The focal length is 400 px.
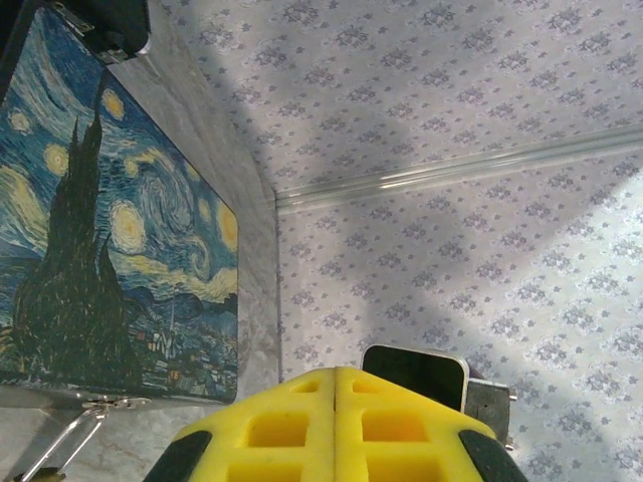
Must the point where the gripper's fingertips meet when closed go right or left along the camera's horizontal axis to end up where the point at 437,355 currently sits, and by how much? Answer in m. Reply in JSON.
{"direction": "right", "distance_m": 0.043}

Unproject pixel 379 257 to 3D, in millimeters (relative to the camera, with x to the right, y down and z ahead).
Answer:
(115, 35, 859)

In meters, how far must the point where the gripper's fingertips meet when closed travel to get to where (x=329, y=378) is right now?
0.012

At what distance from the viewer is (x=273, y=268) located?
0.775 meters

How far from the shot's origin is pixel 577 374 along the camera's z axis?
0.686 m

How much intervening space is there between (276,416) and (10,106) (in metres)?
0.177

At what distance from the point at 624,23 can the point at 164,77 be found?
0.700m

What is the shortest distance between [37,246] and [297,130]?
2.128 feet

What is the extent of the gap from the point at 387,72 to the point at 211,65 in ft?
0.952

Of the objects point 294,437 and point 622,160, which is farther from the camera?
point 622,160

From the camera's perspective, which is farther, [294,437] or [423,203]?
[423,203]

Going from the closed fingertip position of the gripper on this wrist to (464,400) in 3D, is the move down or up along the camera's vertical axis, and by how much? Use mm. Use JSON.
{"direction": "down", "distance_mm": 27}

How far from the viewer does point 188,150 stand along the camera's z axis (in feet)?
1.649

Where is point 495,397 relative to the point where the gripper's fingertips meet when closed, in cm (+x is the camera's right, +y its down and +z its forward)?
(6.6, 2.7, 6.3)

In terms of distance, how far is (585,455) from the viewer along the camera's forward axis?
24.96 inches

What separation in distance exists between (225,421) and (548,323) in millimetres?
802

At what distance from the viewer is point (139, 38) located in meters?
0.310

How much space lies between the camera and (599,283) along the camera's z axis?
2.433 ft

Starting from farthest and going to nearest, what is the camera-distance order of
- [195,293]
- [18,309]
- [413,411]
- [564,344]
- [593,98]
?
1. [593,98]
2. [564,344]
3. [195,293]
4. [18,309]
5. [413,411]

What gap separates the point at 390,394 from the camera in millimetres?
76

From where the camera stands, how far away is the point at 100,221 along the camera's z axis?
8.06 inches

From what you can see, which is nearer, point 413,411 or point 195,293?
point 413,411

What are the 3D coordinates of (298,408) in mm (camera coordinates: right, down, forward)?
(-5, 30, 71)

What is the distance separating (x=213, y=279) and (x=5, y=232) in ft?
0.577

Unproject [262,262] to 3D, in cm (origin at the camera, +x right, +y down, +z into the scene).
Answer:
(-11.6, 3.8, 72.0)

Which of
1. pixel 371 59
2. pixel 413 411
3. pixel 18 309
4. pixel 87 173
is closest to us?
pixel 413 411

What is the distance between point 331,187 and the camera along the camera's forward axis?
0.929m
